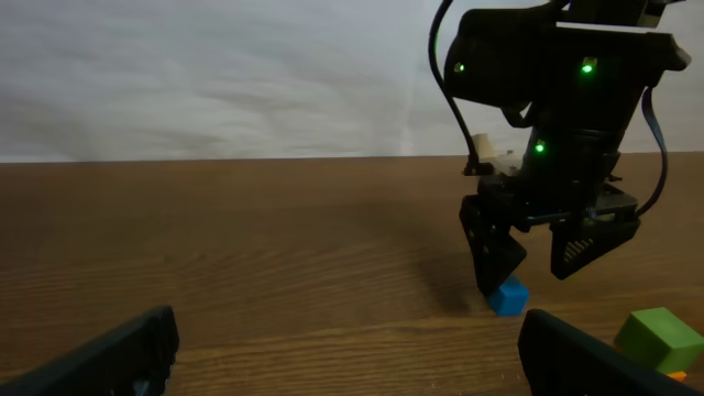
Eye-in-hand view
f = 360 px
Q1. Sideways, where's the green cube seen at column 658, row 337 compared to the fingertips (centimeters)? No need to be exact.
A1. 19 centimeters right

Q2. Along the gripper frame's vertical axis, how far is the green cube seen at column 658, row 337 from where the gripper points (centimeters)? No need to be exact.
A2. 10 centimeters down

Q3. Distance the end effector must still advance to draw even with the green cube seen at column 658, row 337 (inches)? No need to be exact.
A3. 4 inches

